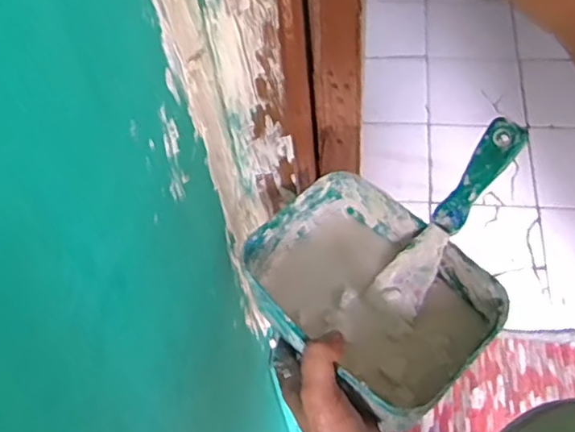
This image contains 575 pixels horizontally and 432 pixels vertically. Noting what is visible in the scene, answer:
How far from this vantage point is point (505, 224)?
1.792 meters

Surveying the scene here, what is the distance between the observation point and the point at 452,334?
497 millimetres

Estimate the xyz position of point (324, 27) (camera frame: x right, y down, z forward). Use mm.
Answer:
(33, -168, 538)

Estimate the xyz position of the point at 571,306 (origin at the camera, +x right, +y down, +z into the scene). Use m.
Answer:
(0.771, 0.246, 1.630)

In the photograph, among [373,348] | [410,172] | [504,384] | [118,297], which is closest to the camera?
[118,297]

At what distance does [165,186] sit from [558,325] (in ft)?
5.007

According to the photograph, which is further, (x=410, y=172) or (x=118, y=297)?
(x=410, y=172)

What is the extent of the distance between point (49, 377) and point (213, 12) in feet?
0.861

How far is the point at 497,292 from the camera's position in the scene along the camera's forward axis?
47.7 centimetres

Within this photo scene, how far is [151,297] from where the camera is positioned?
0.352 metres

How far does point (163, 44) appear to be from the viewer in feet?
1.165

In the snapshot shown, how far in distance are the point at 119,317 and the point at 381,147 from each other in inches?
69.51

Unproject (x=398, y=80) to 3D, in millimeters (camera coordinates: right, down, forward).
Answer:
(370, -454, 2014)

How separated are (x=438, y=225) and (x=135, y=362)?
0.271 metres

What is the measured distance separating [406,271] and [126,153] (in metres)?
0.284

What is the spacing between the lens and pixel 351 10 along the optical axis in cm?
51.8

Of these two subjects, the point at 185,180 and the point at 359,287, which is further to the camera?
the point at 359,287

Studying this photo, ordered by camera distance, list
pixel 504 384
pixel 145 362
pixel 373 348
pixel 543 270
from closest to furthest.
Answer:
pixel 145 362, pixel 373 348, pixel 504 384, pixel 543 270

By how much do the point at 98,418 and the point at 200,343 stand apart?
18.0 centimetres

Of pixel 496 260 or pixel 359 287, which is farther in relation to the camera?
pixel 496 260

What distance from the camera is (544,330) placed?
5.237 ft

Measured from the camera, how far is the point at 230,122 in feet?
1.620

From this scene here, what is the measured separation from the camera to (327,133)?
65.4 cm
